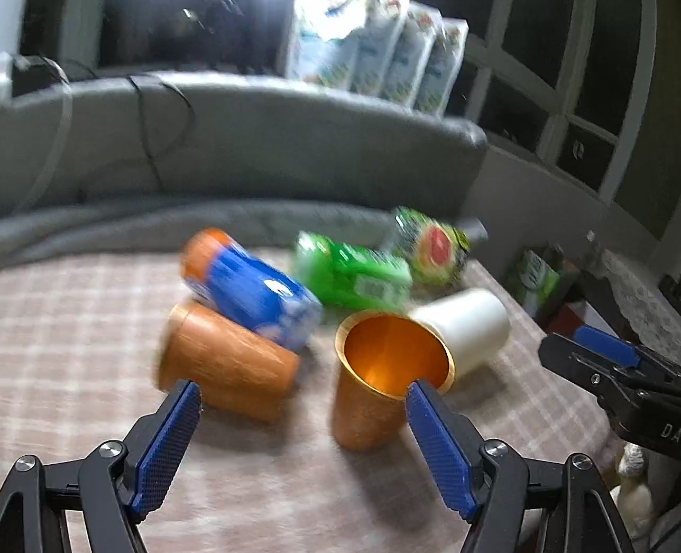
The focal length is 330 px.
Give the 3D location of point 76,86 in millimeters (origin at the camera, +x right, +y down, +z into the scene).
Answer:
(-286, -224, 227)

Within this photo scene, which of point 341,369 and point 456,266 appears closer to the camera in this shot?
point 341,369

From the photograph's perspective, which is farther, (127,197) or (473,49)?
(473,49)

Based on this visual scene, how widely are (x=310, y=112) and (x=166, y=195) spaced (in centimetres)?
20.1

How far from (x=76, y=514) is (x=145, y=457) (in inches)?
5.91

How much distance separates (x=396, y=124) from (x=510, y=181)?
0.969 feet

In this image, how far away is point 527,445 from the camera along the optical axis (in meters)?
0.240

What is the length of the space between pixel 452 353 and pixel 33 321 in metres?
0.378

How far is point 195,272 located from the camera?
0.261 meters

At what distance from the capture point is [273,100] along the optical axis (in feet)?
1.092

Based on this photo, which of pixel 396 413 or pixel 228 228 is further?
pixel 228 228

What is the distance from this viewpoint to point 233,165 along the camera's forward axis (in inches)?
14.22

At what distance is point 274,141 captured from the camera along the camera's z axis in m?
0.363

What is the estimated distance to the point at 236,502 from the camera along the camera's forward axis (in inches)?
6.15

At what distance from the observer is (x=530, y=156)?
1578 mm

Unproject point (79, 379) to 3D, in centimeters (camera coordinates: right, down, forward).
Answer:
(-20.0, 7.8, 18.2)

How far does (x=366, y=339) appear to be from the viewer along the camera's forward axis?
208 mm
